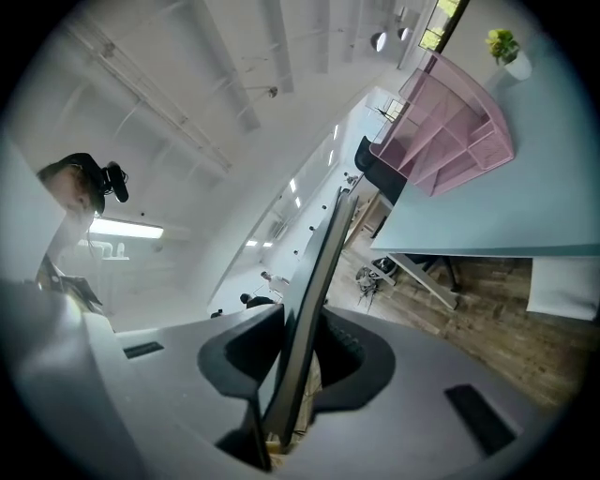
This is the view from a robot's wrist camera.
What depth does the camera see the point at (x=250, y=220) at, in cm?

Approximately 279.1 centimetres

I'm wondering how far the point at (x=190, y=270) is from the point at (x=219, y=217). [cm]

Approximately 146.2 centimetres

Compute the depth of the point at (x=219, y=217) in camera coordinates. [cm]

Approximately 277.1 centimetres

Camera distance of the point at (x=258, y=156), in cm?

Approximately 274.8 centimetres

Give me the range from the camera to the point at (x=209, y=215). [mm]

Approximately 2742 millimetres

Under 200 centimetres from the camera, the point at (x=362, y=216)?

Yes

